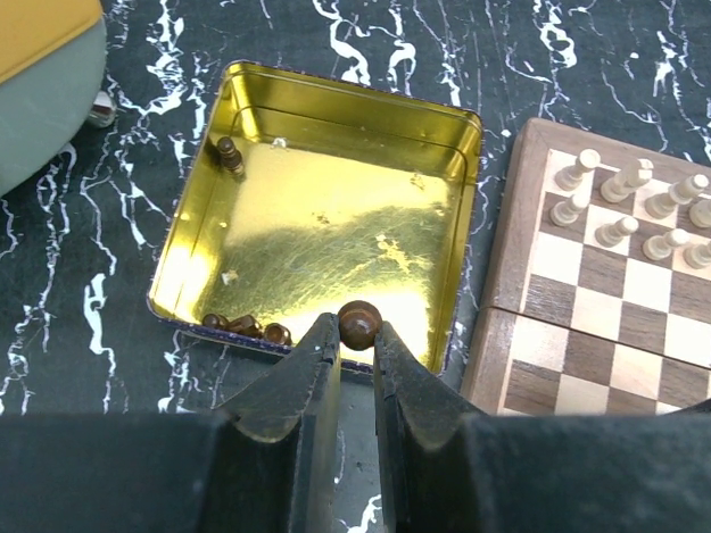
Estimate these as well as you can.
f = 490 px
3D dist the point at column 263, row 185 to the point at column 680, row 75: 344 mm
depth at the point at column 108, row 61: 366 mm
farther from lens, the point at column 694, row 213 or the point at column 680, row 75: the point at column 680, row 75
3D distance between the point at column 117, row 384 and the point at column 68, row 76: 182 mm
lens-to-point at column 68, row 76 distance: 277 mm
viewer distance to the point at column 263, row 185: 339 mm
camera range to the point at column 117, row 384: 305 mm
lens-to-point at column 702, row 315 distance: 308 mm
